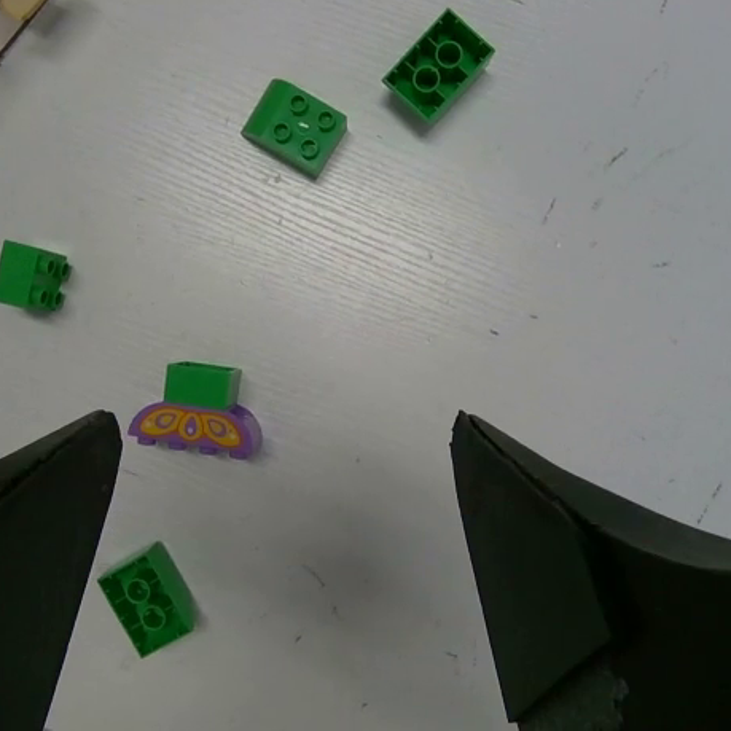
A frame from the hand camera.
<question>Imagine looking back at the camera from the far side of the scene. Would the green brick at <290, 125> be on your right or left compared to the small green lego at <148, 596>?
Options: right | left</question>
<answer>left</answer>
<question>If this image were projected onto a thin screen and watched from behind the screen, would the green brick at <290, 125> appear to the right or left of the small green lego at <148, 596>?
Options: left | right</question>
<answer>left</answer>
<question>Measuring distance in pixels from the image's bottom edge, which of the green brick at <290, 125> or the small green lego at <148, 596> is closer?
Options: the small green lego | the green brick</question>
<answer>the small green lego</answer>
